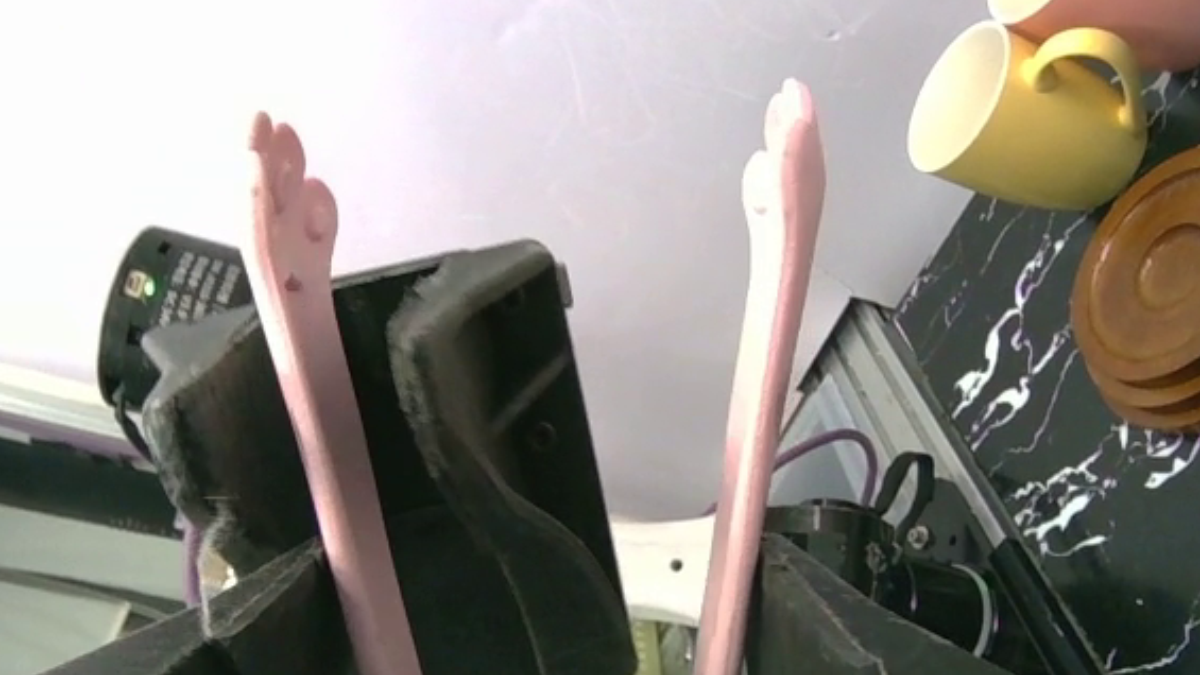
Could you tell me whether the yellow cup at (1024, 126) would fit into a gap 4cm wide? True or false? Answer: False
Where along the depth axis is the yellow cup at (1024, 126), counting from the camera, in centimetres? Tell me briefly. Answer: From the viewpoint of this photo, the yellow cup at (1024, 126) is 46.0cm away.
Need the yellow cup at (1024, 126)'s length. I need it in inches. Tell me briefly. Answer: End to end, the yellow cup at (1024, 126) spans about 4.5in.
